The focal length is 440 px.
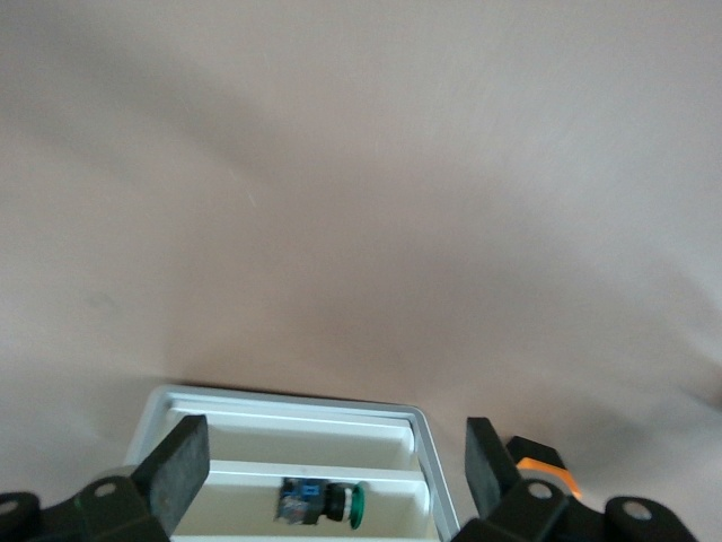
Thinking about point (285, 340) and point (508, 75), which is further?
point (285, 340)

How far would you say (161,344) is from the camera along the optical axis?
42.2 centimetres

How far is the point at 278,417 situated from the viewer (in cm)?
44.9

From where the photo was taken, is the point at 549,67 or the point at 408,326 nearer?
the point at 549,67

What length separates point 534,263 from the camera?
0.410 meters

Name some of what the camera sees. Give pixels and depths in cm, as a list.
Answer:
- green-capped button (327, 503): 39.1 cm
- distant cabinet (422, 452): 44.5 cm

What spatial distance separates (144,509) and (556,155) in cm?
36.5

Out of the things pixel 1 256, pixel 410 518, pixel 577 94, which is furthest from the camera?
pixel 410 518

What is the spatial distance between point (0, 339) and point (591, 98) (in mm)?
555

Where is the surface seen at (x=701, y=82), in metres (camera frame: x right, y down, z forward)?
(0.261, -0.149, 0.336)

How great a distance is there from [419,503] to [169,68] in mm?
422

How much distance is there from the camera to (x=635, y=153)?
0.361 meters

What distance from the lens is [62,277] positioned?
377mm

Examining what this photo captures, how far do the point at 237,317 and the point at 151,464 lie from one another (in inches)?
11.94

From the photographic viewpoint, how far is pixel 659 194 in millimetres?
383

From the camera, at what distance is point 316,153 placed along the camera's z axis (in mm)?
341

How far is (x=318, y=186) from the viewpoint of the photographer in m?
0.355

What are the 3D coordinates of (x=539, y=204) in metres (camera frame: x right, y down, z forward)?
(0.152, -0.062, 0.379)
